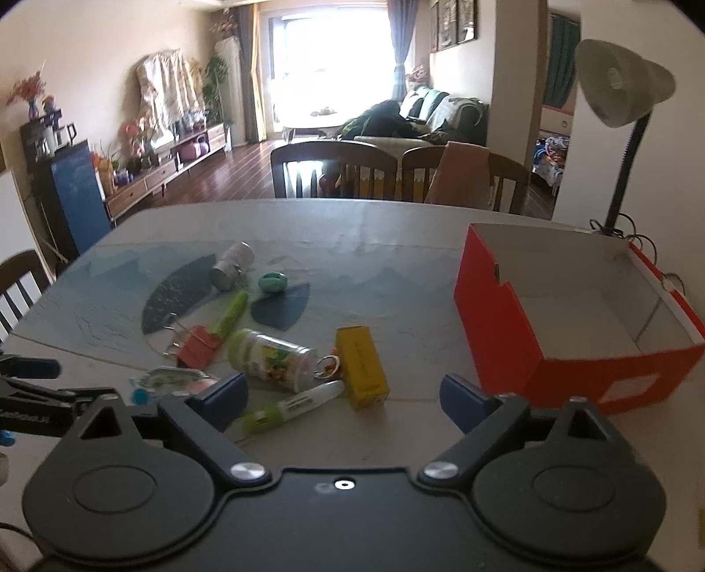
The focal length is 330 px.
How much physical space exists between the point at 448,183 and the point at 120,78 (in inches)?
127.08

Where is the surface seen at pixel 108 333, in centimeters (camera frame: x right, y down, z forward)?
(-32.6, 4.4, 36.2)

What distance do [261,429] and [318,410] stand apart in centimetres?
5.6

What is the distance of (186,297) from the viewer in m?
0.421

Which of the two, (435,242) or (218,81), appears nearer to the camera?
(435,242)

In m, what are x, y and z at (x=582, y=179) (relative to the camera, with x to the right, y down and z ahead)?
(0.776, -0.403, 0.821)

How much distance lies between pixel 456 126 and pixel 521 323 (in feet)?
6.308

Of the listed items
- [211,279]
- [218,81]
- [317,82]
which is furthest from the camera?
[317,82]

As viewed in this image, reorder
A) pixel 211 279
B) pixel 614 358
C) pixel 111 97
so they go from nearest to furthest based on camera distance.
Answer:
pixel 614 358 < pixel 211 279 < pixel 111 97

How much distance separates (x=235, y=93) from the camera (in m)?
3.662

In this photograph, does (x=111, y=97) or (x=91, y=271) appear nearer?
(x=91, y=271)

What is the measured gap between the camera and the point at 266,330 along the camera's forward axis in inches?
14.63

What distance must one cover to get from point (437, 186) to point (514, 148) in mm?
1238

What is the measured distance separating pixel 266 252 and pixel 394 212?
259 millimetres

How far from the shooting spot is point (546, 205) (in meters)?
2.609

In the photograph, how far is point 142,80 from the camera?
88.43 inches

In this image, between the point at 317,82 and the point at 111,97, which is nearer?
the point at 111,97

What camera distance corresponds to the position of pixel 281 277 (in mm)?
418

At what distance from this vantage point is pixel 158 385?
28.7cm

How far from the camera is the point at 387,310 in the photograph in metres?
0.394

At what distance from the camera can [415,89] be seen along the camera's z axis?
3.705m

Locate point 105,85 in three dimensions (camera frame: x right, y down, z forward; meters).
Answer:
(-2.193, -1.973, 1.871)

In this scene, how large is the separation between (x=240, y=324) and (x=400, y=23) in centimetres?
475.2
